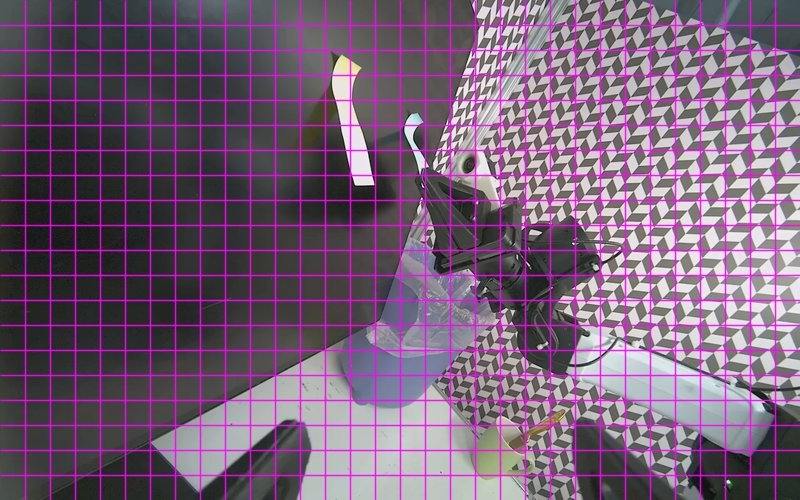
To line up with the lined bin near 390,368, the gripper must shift left.
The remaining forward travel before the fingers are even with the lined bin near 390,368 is 30.5 centimetres.
